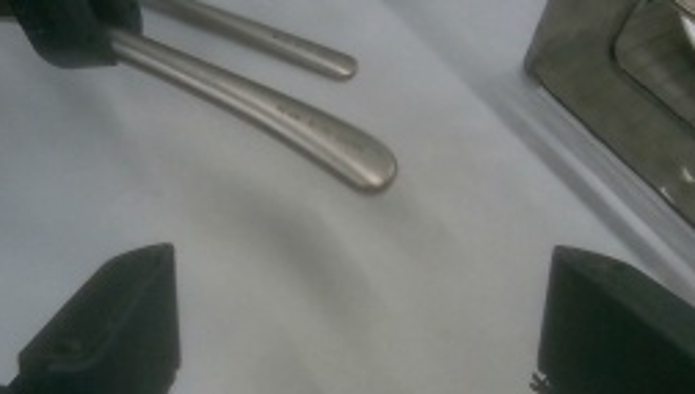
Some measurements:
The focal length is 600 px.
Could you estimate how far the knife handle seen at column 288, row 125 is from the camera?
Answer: I'd estimate 17.7 centimetres.
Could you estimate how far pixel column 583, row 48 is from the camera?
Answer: I'd estimate 22.5 centimetres.
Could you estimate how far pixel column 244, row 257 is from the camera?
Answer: I'd estimate 19.7 centimetres.
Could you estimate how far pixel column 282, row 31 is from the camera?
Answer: I'd estimate 26.1 centimetres.
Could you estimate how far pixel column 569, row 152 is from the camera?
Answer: I'd estimate 23.5 centimetres.
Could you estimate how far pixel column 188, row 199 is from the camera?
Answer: I'd estimate 20.9 centimetres.
